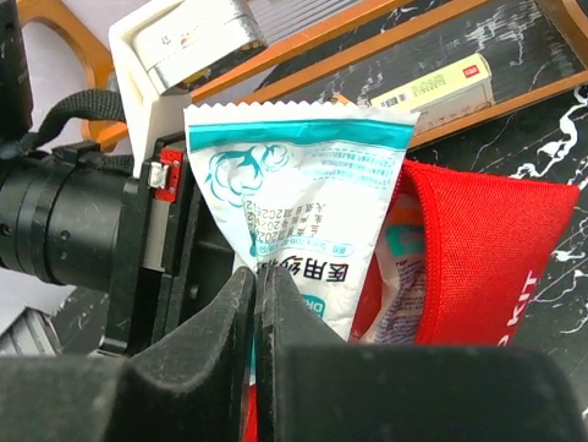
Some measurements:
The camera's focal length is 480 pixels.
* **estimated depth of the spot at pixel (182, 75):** 16.7 cm
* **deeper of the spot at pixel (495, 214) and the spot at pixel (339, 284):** The spot at pixel (495, 214)
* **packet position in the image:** (302, 203)
